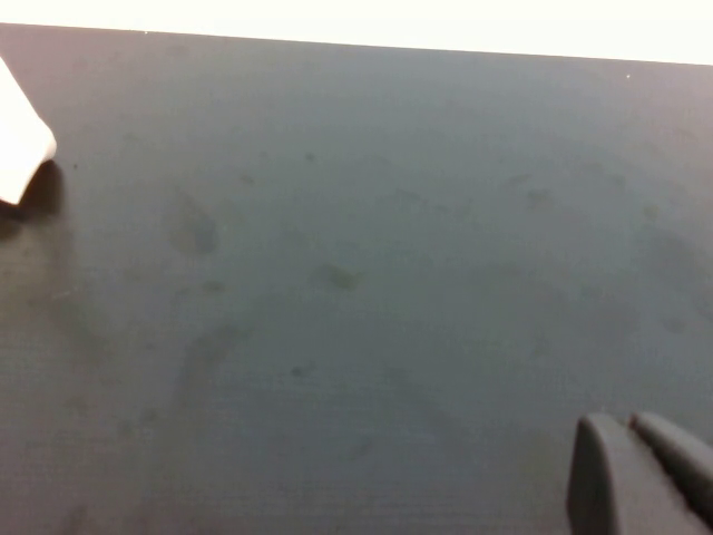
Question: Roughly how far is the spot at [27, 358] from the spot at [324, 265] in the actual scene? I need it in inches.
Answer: I get 5.7 inches.

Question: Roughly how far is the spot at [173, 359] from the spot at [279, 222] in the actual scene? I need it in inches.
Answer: I get 4.3 inches.

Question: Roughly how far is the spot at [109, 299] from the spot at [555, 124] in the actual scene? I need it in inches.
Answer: I get 12.9 inches.

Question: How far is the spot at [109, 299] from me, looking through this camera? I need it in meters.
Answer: 0.324 meters, roughly.

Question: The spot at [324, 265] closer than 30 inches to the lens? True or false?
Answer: True.

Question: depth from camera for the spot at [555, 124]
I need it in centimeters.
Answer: Close to 48.4 centimeters.

